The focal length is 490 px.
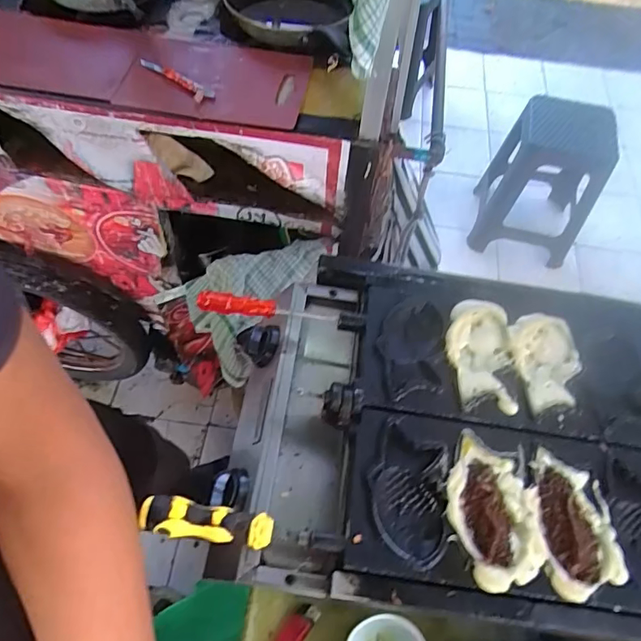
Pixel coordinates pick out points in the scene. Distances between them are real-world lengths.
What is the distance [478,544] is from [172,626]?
508mm

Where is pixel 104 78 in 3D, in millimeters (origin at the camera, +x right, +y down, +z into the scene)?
(-340, -381, 774)

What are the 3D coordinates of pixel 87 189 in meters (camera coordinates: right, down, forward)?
(-0.416, -0.234, 0.878)

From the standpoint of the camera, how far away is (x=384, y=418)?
0.515 metres

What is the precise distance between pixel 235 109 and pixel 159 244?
1.260 feet

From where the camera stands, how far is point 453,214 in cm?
179.6

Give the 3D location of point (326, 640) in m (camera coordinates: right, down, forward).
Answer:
(0.007, 0.372, 0.572)

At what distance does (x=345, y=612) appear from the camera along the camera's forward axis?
1.912 ft

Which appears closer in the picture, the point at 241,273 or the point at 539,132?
the point at 241,273

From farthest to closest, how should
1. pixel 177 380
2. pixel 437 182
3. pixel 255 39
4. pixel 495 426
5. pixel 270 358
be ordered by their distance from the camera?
pixel 437 182 > pixel 177 380 > pixel 255 39 > pixel 270 358 > pixel 495 426

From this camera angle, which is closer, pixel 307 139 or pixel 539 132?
pixel 307 139

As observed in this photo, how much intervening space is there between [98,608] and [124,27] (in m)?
0.839

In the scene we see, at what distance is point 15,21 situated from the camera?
2.538ft

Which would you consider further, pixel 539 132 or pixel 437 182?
pixel 437 182

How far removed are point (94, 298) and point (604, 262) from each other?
161.9 cm

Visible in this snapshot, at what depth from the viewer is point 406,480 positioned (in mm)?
493

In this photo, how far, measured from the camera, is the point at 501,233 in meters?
1.693

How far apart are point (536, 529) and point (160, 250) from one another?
0.826 m

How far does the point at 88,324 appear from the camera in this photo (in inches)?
46.87

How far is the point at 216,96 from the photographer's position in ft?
2.356

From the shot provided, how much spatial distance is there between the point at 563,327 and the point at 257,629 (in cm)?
50.6

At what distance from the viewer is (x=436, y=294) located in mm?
604

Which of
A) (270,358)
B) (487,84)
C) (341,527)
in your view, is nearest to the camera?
(341,527)
